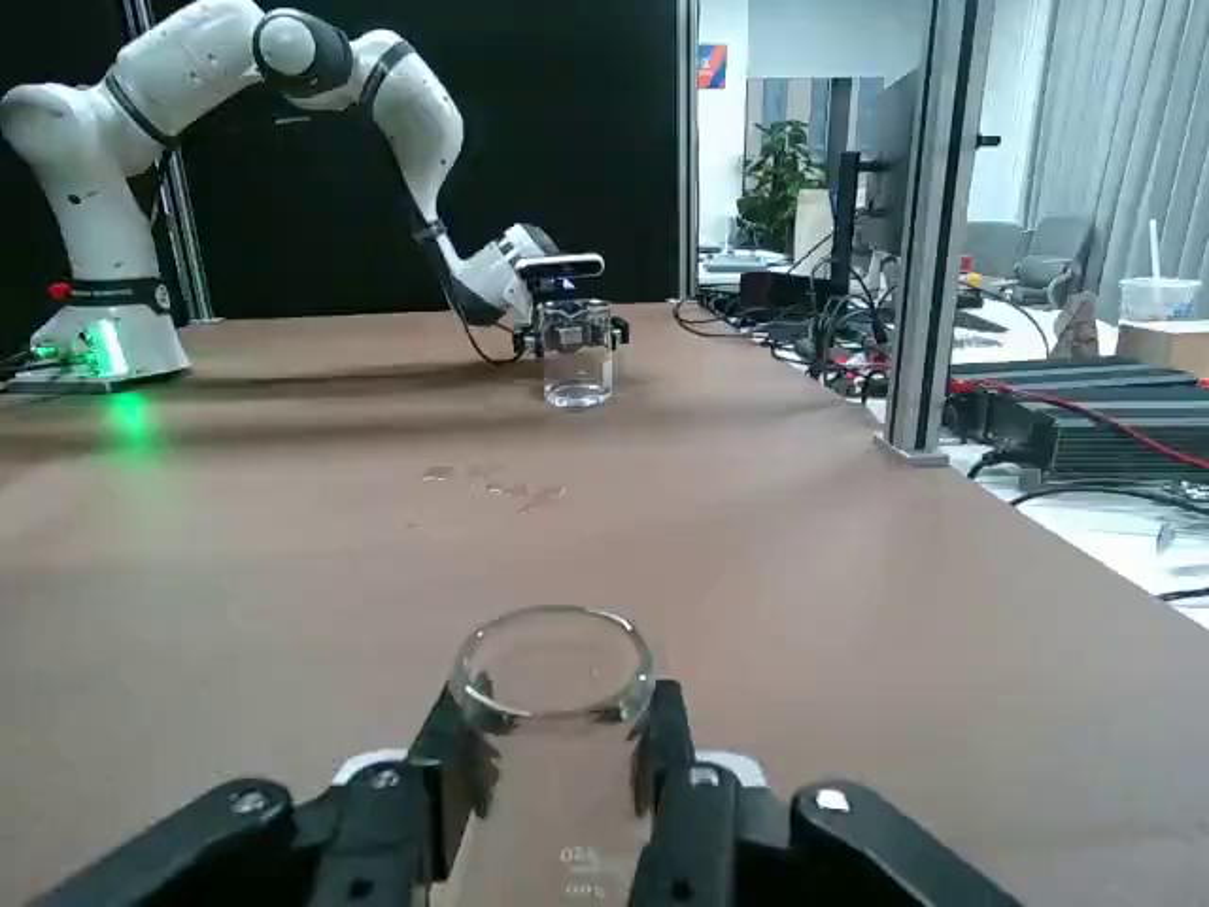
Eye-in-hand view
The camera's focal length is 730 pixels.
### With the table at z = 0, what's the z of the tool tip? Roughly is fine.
The tips are 130 mm up.

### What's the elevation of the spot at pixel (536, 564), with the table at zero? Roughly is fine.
It's 0 mm up.

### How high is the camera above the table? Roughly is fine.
It's 232 mm up.

